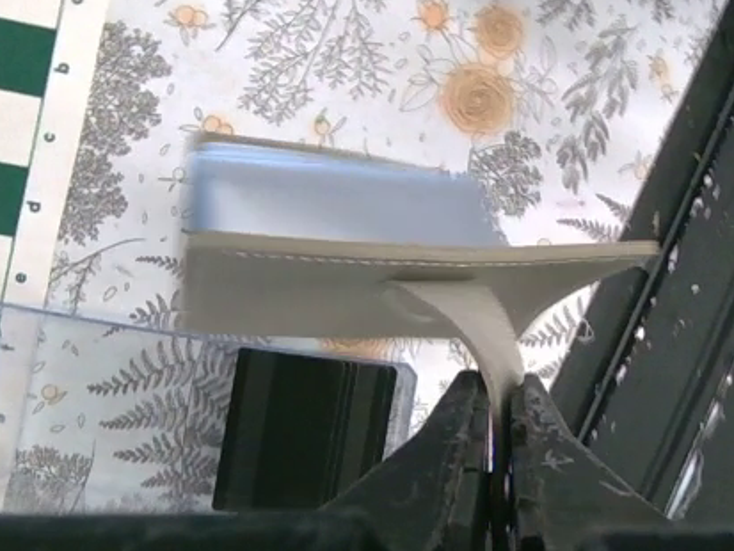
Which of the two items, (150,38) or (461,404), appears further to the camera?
(150,38)

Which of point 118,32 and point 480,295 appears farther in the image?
point 118,32

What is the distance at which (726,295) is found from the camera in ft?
1.392

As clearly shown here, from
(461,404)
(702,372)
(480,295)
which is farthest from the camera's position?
(702,372)

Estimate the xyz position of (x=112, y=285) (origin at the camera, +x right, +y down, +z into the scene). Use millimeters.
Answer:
(-130, 6, 433)

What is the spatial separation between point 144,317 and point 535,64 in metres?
0.257

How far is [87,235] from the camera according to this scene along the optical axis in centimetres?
43.5

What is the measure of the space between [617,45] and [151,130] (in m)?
0.265

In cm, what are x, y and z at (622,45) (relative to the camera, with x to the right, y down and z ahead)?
(15.1, -13.6, 43.3)

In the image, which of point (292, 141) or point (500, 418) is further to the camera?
point (292, 141)

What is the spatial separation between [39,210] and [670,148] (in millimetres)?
351

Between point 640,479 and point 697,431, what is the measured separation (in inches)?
1.74

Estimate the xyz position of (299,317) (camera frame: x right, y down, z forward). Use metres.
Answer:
(-0.015, 0.010, 0.189)

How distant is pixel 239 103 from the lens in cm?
43.7

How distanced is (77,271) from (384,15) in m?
0.215

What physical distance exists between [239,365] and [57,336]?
0.099 meters

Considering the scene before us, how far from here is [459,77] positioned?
0.435 meters

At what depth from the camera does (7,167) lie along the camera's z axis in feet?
1.432

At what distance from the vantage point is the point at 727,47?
0.435 meters

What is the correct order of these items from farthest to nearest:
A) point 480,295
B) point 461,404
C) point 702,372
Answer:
point 702,372 → point 480,295 → point 461,404

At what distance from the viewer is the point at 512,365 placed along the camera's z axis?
5.48 inches

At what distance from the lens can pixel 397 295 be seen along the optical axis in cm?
16.9

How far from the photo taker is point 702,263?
426mm
